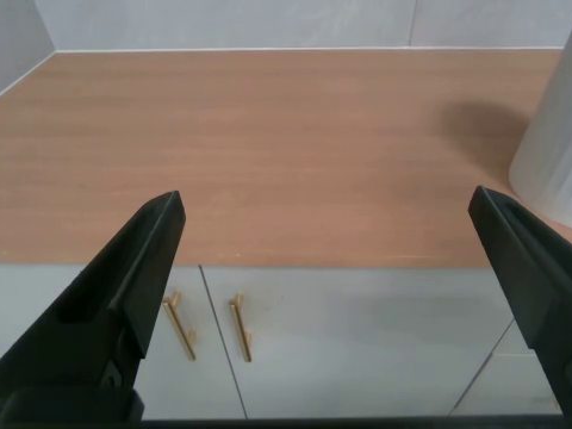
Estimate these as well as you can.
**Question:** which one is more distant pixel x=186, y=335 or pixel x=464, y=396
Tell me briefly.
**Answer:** As for pixel x=186, y=335 and pixel x=464, y=396, the farther away is pixel x=464, y=396.

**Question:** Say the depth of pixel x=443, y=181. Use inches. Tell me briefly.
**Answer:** Looking through the camera, pixel x=443, y=181 is about 20 inches away.

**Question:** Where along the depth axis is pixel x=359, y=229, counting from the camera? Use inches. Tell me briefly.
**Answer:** The range from the camera to pixel x=359, y=229 is 17 inches.

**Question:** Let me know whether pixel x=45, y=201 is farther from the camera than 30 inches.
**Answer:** No.

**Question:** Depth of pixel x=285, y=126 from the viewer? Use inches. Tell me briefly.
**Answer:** Pixel x=285, y=126 has a depth from the camera of 24 inches.

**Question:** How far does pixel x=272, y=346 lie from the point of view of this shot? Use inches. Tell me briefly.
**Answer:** Pixel x=272, y=346 has a depth from the camera of 23 inches.

